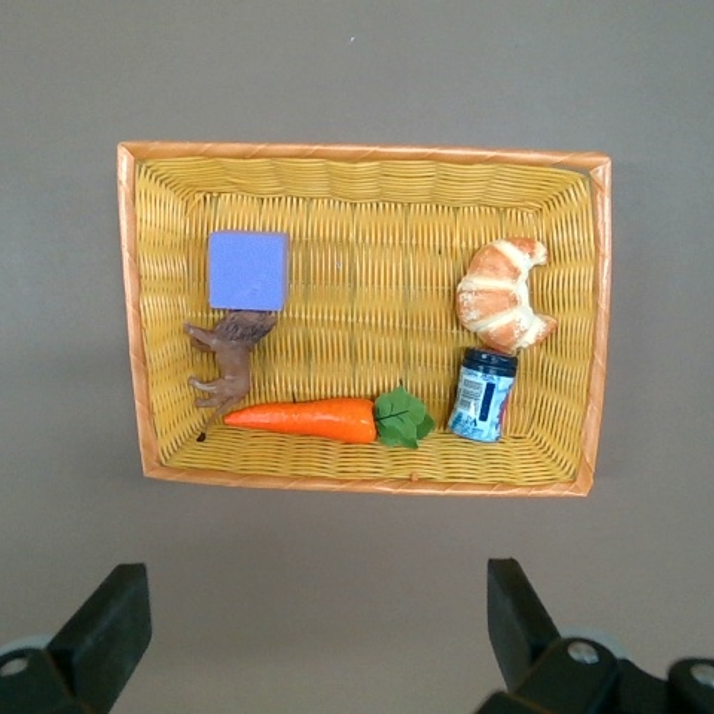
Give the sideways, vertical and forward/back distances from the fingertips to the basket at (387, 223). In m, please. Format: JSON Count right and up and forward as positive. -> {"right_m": 0.040, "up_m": 0.139, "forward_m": 0.372}
